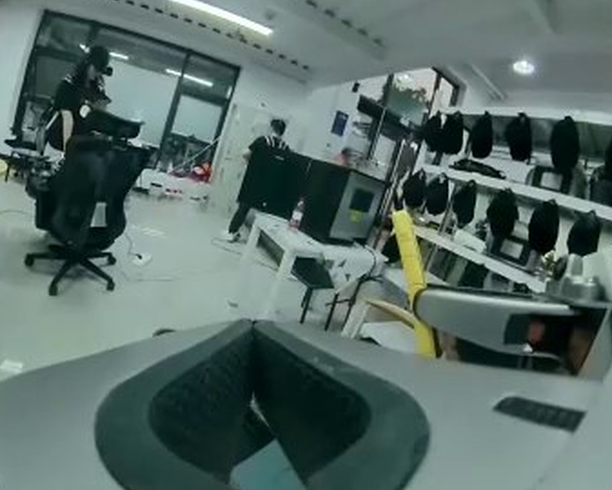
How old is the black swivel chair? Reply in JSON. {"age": null, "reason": "can't tell from the photo"}
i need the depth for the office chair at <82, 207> It's roughly 1.20 meters from the lens.
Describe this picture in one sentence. A tilted view of a bright workshop-like room with two people, a black swivel chair, a white table, and shelves with rows of black items, seen past a dark gripper in the foreground.
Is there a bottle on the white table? Yes, there is.
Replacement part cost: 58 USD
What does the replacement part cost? 58 USD
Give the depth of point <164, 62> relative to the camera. 3.32 meters, roughly.
